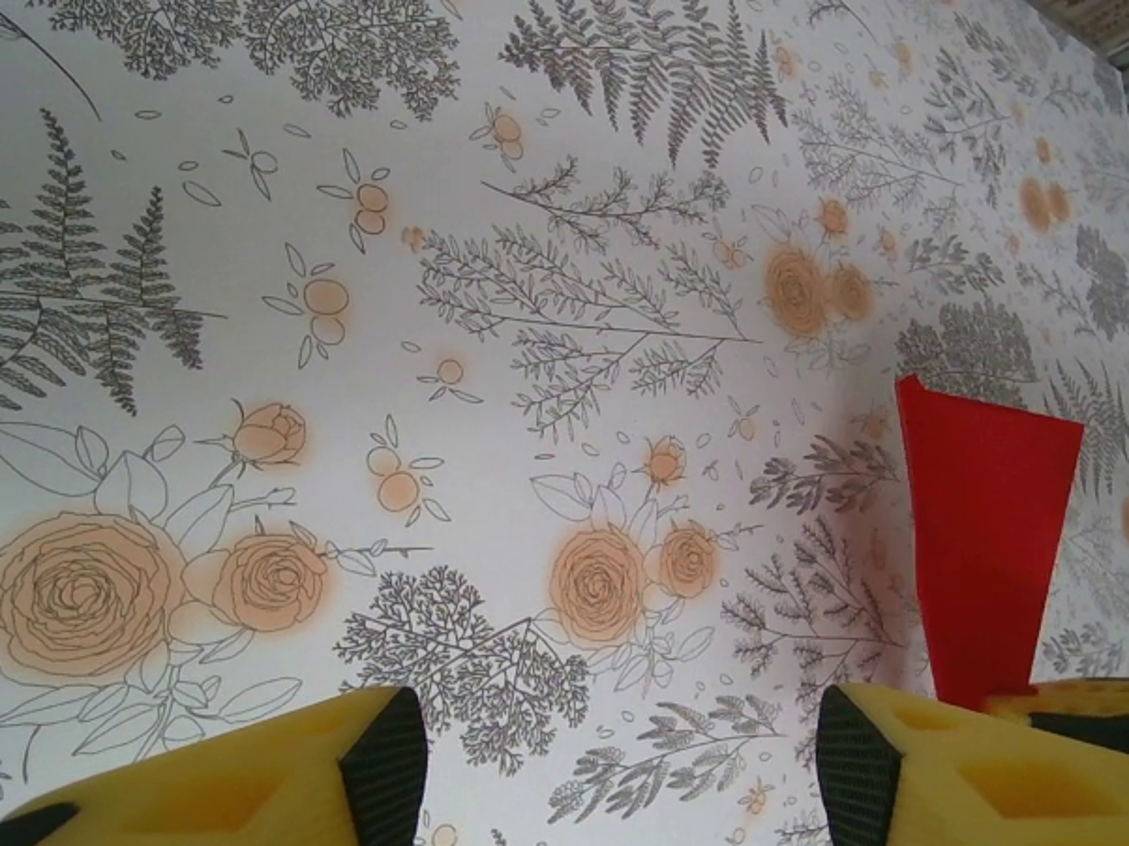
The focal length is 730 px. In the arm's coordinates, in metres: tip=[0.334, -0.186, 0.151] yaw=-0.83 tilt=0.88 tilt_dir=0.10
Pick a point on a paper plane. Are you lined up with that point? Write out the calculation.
Paper plane: pixel (985, 535)
Where the gripper would land if it went straight down: (333, 664)
Offset right in the image ~ 0.243 m
Offset up in the image ~ 0.041 m
Image right, in the arm's axes = (cos(yaw), sin(yaw)) = (cos(-0.83), sin(-0.83)) = (0.675, -0.738)
Image up, in the arm's axes = (-sin(yaw), cos(yaw)) = (0.738, 0.675)
Move = offset right * image right + offset up * image up = 0.243 * (0.675, -0.738) + 0.041 * (0.738, 0.675) = (0.194, -0.152) m
Target = tip + move = (0.334, -0.186) + (0.194, -0.152) = (0.528, -0.338) m
Length of the move = sqrt(0.194**2 + (-0.152)**2) = 0.246 m
Lined up (within 0.02 m)? 0.246 >= 0.02, so no
